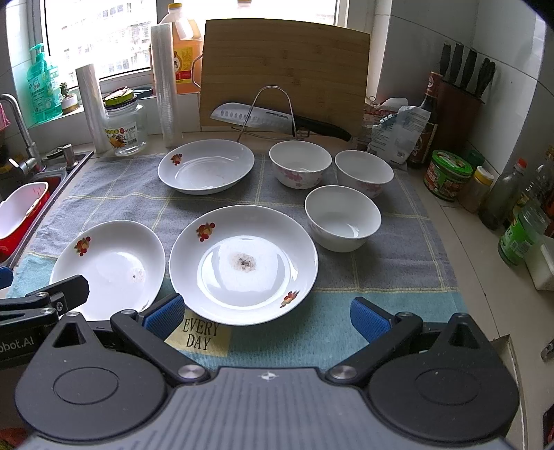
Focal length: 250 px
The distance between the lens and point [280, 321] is twenty-eight centimetres.
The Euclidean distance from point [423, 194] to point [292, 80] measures thirty-six centimetres.
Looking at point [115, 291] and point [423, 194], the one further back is point [423, 194].
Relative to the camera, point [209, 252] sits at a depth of thirty-four centimetres.
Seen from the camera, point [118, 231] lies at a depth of thirty-three centimetres.
